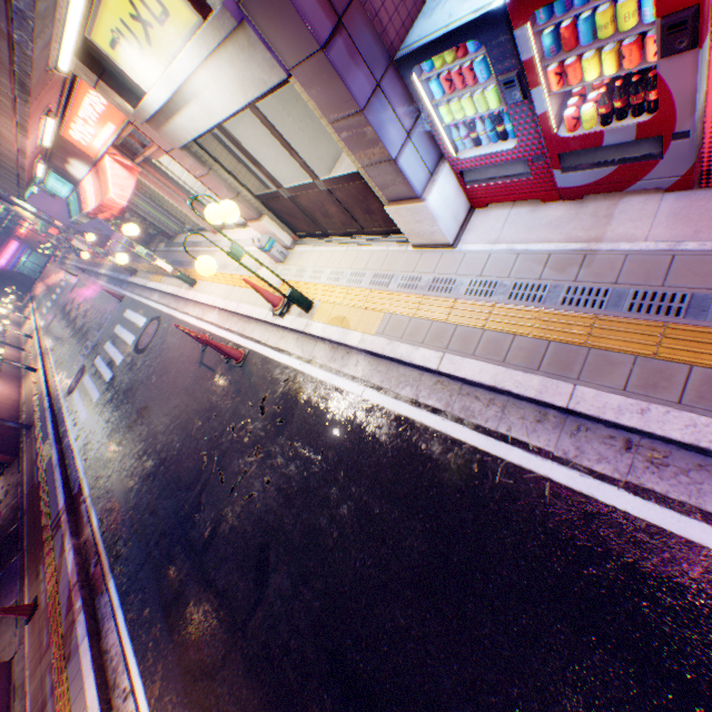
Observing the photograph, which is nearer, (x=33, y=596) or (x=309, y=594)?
(x=309, y=594)

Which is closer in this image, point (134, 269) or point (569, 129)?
point (569, 129)

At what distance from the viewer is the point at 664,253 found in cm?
319

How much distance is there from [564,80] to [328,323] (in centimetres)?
394

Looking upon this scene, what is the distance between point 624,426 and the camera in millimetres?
2861

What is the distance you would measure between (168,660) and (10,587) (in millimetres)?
7104

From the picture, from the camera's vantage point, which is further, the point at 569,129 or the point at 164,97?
the point at 164,97

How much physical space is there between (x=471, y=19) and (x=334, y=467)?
15.4ft

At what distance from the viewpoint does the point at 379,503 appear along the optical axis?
4059mm

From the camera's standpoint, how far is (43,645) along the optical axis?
6820 millimetres

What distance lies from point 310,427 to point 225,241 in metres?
7.42

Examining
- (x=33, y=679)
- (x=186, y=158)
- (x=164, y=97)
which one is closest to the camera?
(x=164, y=97)

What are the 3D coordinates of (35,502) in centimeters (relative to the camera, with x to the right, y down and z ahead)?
(-973, 443, 1079)

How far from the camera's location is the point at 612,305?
326cm

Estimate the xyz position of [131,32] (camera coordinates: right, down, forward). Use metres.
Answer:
(-2.46, -3.54, 3.90)

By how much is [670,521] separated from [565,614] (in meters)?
1.04

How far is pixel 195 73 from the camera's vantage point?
3.99m

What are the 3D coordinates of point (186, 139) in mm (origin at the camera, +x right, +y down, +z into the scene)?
(-2591, -3305, 5438)

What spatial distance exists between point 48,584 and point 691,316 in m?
11.9

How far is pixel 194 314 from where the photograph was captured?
1005cm

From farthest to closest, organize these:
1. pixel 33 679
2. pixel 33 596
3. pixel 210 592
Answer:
pixel 33 596 > pixel 33 679 > pixel 210 592

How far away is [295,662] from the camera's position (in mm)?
3859

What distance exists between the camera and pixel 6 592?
28.6 ft
